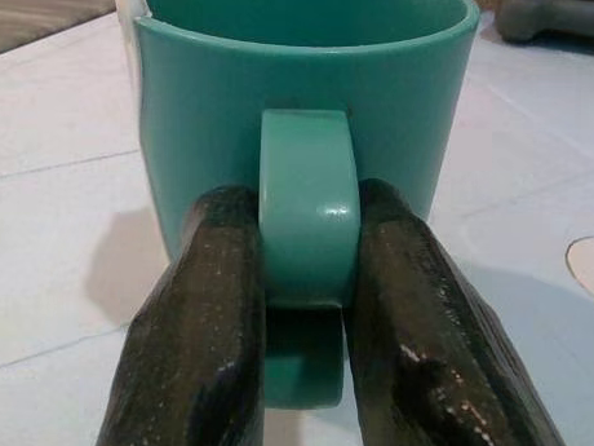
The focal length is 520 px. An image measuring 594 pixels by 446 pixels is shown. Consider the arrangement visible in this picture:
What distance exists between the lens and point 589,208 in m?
0.24

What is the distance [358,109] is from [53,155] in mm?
196

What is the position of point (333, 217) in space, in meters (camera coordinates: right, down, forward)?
(0.005, -0.001, 0.076)

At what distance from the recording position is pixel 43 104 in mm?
288

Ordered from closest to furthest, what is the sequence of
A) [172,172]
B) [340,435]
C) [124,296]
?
[172,172] < [340,435] < [124,296]

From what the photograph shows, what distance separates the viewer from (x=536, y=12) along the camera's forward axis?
0.39 metres

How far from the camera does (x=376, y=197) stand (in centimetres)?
8.7

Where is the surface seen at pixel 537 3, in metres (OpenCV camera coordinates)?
(0.183, -0.167, 0.392)

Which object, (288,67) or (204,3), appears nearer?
(288,67)

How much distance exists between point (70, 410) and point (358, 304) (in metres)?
0.11

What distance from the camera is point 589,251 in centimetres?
21.4

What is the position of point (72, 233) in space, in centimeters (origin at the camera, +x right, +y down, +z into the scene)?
(-8.7, 0.4, 20.1)

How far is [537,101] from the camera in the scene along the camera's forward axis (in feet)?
1.09

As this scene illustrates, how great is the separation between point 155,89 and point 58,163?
0.16 metres

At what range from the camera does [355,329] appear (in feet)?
0.25

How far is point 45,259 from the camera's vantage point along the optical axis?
0.621ft

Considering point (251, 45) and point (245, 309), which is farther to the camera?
point (251, 45)

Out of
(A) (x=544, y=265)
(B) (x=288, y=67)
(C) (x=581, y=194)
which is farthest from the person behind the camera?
(C) (x=581, y=194)

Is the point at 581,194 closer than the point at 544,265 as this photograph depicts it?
No

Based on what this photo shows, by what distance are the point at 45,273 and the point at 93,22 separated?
0.976 ft

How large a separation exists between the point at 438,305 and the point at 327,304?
0.068ft

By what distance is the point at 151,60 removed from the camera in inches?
4.02

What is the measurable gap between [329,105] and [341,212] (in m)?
0.03
